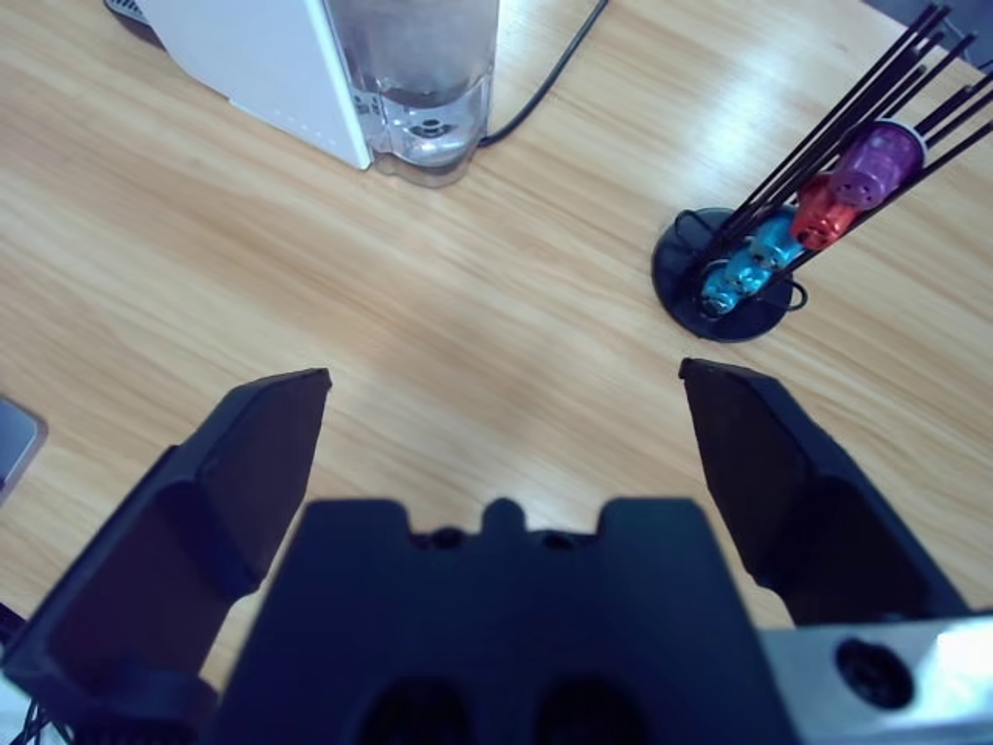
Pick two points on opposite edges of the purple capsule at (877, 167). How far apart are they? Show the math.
Physical size ≈ 2.6 cm
Edges: (854, 144), (897, 187)
Apparent size = √((897 - 854)² + (187 - 144)²) = 61 px
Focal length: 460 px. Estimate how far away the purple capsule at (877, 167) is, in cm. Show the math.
Distance from the camera = focal length × physical size / apparent size = 460 × 2.6 / 61 = 19.6 cm
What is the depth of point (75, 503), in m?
0.295
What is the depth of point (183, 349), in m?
0.320
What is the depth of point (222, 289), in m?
0.331
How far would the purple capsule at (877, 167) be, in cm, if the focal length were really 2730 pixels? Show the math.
Distance from the camera = focal length × physical size / apparent size = 2730 × 2.6 / 61 = 116.4 cm
